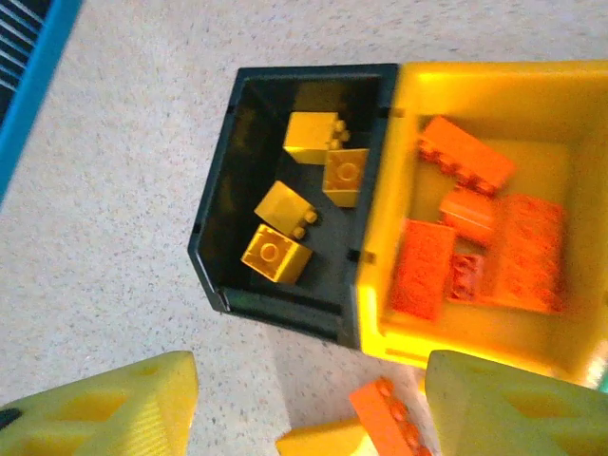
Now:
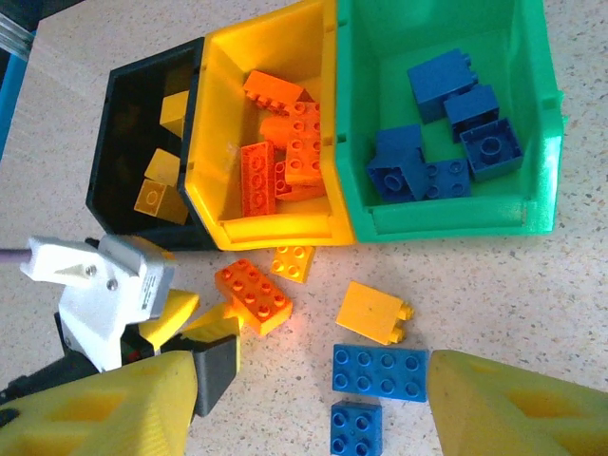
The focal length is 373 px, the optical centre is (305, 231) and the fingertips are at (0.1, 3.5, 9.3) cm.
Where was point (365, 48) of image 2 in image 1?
out of view
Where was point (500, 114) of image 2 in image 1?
out of view
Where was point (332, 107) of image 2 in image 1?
out of view
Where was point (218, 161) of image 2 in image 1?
[392, 245]
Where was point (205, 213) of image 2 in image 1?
[370, 317]
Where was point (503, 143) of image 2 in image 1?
out of view
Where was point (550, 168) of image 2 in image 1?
out of view
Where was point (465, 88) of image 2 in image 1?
out of view
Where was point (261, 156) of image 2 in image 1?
[436, 240]
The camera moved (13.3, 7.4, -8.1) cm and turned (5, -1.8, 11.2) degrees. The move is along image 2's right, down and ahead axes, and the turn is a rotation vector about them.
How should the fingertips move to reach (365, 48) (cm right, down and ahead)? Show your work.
Match in image 1: out of view, so can't triangulate
Estimated depth: about 28.0 cm
Right of the camera: about 4.5 cm
Down from the camera: about -13.9 cm
From the fingertips = (right, down, depth) - fingertips = (4.5, -13.9, 28.0) - (0.1, 3.5, 9.3) = (4.4, -17.4, 18.7) cm
Is that point where the fingertips would close? no
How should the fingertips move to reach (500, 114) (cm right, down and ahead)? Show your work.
Match in image 1: out of view, so can't triangulate
Estimated depth: about 26.7 cm
Right of the camera: about 14.1 cm
Down from the camera: about -8.5 cm
From the fingertips = (right, down, depth) - fingertips = (14.1, -8.5, 26.7) - (0.1, 3.5, 9.3) = (14.0, -12.0, 17.4) cm
Is that point where the fingertips would close? no
